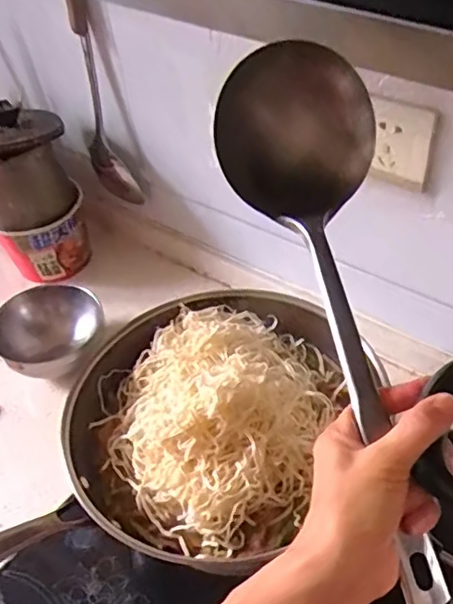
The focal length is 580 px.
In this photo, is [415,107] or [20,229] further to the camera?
[20,229]

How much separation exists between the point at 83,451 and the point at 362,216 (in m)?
0.391

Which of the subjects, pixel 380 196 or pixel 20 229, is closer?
pixel 380 196

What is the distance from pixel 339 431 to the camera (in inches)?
13.03

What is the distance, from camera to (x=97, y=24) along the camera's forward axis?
2.425ft

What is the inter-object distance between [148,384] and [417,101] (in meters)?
0.382

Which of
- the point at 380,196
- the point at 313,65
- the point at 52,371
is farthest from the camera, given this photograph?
the point at 52,371

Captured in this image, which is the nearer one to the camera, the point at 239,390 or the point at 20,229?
the point at 239,390

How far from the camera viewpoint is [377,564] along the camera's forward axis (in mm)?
281

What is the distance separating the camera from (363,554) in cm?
27.8

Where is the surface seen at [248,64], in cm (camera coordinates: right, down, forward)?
(1.5, -15.2, 39.8)

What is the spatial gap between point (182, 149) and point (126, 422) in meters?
0.457

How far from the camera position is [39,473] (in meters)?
0.680

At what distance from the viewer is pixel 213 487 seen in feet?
1.648

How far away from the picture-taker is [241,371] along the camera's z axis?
55.2cm

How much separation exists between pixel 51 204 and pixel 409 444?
713 millimetres

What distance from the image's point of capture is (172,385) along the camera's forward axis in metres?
0.573

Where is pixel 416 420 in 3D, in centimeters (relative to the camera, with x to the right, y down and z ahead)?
(10.1, 6.3, 29.9)

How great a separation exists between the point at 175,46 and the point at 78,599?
657 mm

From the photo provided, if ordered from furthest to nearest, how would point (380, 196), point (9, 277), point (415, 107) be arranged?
point (9, 277) > point (380, 196) > point (415, 107)

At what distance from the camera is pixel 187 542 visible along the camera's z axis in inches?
19.78

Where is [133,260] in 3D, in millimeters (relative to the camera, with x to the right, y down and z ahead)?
(-150, -65, 991)

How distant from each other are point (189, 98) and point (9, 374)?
452mm
